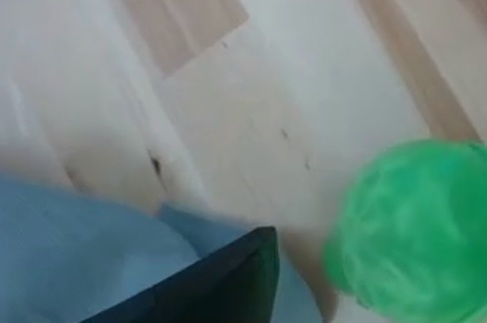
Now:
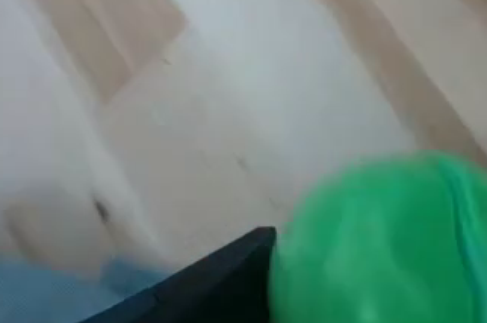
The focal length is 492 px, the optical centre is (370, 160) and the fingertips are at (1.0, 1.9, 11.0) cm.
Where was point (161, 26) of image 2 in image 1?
[224, 17]
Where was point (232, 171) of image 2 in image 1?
[275, 140]
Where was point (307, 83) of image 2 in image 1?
[345, 75]
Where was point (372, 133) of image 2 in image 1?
[394, 120]
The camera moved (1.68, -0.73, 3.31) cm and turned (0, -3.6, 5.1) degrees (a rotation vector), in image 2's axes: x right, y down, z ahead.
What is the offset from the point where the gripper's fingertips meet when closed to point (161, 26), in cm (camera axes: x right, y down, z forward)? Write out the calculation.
In image 1: (224, 17)
Lens distortion: small
Without the rotation = (224, 17) rotated by (0, 3.6, -5.1) degrees = (245, 31)
Shift in x = 245 - 161 = 84 px
Pixels from centre = 245 - 370 = -125 px
Depth = (focal length * move right - pixels from centre * move ahead) / shift = (492 * 1.68 - (-125) * 3.31) / 84 = (826.56 - (-413.75)) / 84 = 1240.31 / 84 = 14.8 cm
Right of the camera = (x - centre x) * depth / focal length = (161 - 370) * 14.8 / 492 = -6.3 cm
Down from the camera = (y - centre y) * depth / focal length = (26 - 160) * 14.8 / 492 = -4.0 cm
Offset = (right, down, depth) - fingertips = (-6.3, -4.0, 14.8) - (1.0, 1.9, 11.0) = (-7.3, -5.9, 3.8) cm
Between the fingers? no
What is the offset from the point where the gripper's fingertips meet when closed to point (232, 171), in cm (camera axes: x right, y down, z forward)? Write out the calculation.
In image 1: (275, 140)
Lens distortion: small
Without the rotation = (275, 140) rotated by (0, 3.6, -5.1) degrees = (305, 147)
Shift in x = 305 - 232 = 73 px
Pixels from centre = 305 - 370 = -65 px
Depth = (focal length * move right - pixels from centre * move ahead) / shift = (492 * 1.68 - (-65) * 3.31) / 73 = (826.56 - (-215.15)) / 73 = 1041.71 / 73 = 14.3 cm
Right of the camera = (x - centre x) * depth / focal length = (232 - 370) * 14.3 / 492 = -4.0 cm
Down from the camera = (y - centre y) * depth / focal length = (171 - 160) * 14.3 / 492 = 0.3 cm
Offset = (right, down, depth) - fingertips = (-4.0, 0.3, 14.3) - (1.0, 1.9, 11.0) = (-5.0, -1.6, 3.3) cm
Between the fingers? no
